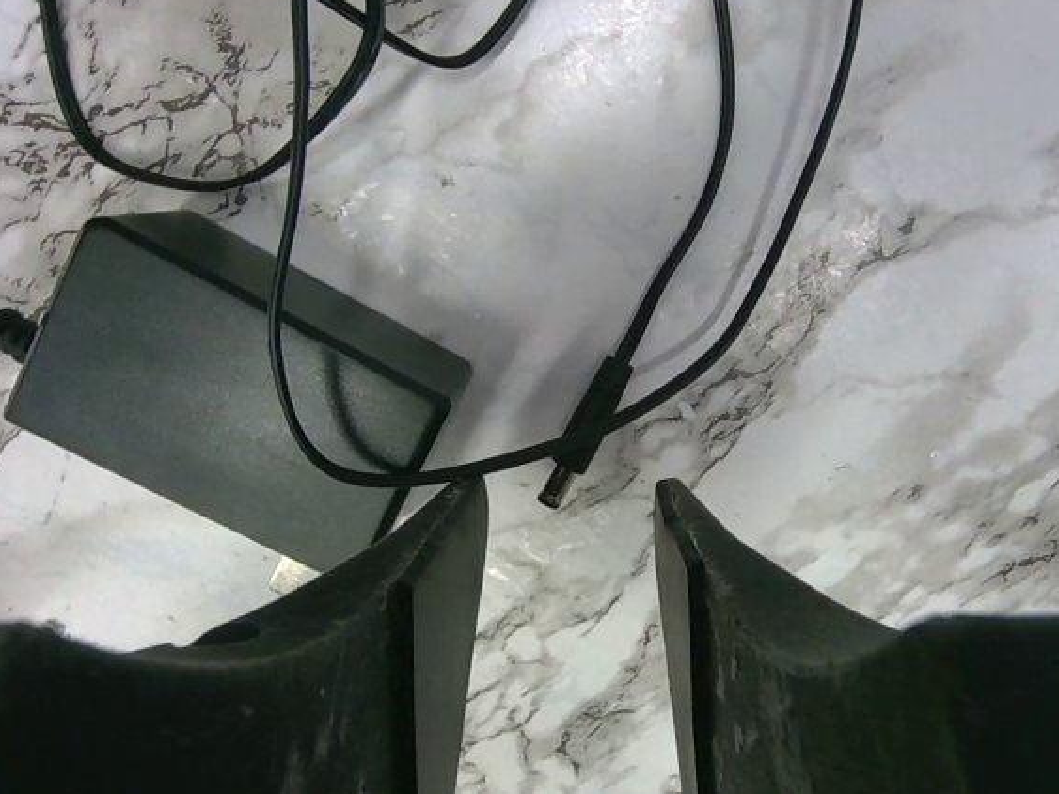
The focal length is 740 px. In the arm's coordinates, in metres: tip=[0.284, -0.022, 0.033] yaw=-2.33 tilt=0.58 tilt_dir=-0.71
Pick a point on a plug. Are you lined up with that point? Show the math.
Plug: pixel (612, 379)
Going straight down, the gripper lands at: (575, 464)
Error right in the picture ≈ 0.008 m
Error up in the picture ≈ 0.020 m
Picture right, in the arm's axes = (cos(yaw), sin(yaw)) = (cos(-2.33), sin(-2.33)) = (-0.688, -0.725)
Picture up, in the arm's axes = (-sin(yaw), cos(yaw)) = (0.725, -0.688)
Move = error right × picture right + error up × picture up = 0.008 × (-0.688, -0.725) + 0.020 × (0.725, -0.688) = (0.009, -0.020) m
Goal = tip + move = (0.284, -0.022) + (0.009, -0.020) = (0.293, -0.042) m
Distance to move = √(0.009² + (-0.020)²) = 0.022 m
Lined up (within 0.02 m)? 0.022 ≥ 0.02, so no
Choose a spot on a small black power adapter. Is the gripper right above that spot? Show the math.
Small black power adapter: pixel (147, 379)
Going straight down, the gripper lands at: (575, 464)
Error right in the picture ≈ -0.075 m
Error up in the picture ≈ 0.030 m
Picture right, in the arm's axes = (cos(yaw), sin(yaw)) = (cos(-2.33), sin(-2.33)) = (-0.688, -0.725)
Picture up, in the arm's axes = (-sin(yaw), cos(yaw)) = (0.725, -0.688)
Move = error right × picture right + error up × picture up = -0.075 × (-0.688, -0.725) + 0.030 × (0.725, -0.688) = (0.073, 0.034) m
Goal = tip + move = (0.284, -0.022) + (0.073, 0.034) = (0.357, 0.012) m
Distance to move = √(0.073² + 0.034²) = 0.081 m
Lined up (within 0.02 m)? 0.081 ≥ 0.02, so no
